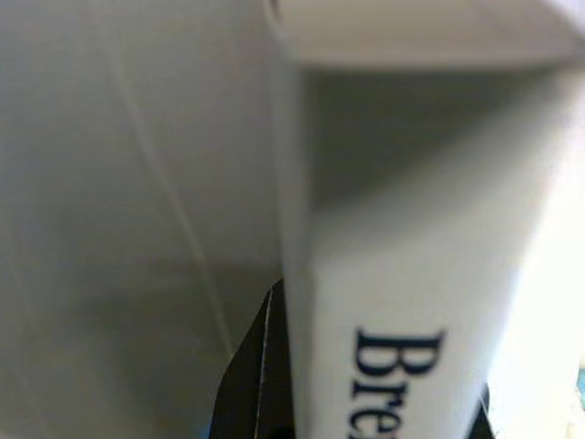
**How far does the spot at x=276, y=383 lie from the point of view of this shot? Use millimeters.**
66 millimeters

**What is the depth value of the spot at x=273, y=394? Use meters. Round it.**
0.07 meters

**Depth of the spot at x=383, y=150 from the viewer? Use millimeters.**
46 millimeters

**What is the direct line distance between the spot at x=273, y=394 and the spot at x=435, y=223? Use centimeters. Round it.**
4 centimeters

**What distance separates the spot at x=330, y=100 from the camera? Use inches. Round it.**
2 inches

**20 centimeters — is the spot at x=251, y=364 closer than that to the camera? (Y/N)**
Y

